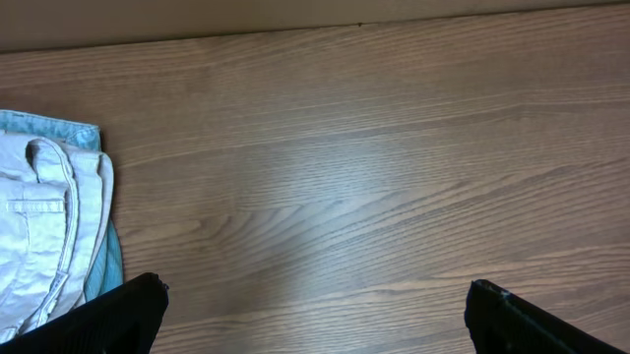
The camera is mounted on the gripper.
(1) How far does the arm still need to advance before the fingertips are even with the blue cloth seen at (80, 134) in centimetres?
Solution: 28.3
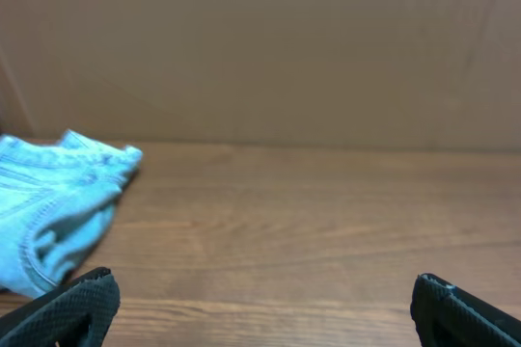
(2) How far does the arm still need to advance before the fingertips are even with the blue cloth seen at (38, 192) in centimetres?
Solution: 26.5
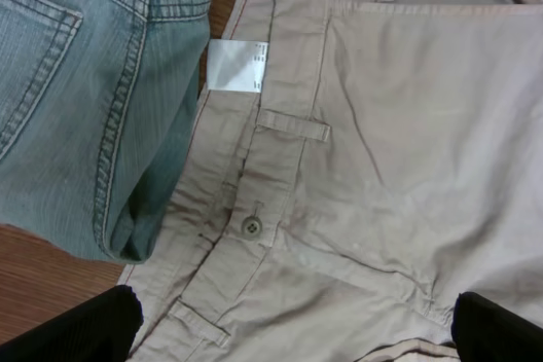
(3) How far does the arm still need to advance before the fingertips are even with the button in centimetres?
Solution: 16.5
